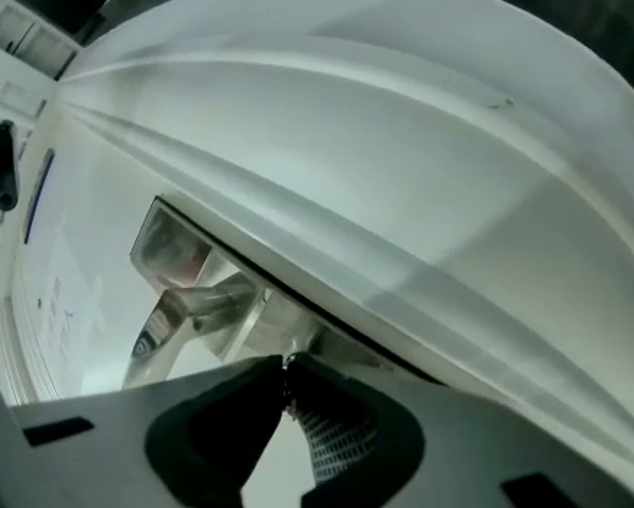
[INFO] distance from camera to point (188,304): 4 inches
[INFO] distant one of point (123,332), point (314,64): Point (123,332)
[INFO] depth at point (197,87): 5 inches
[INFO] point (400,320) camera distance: 4 inches
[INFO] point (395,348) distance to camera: 4 inches
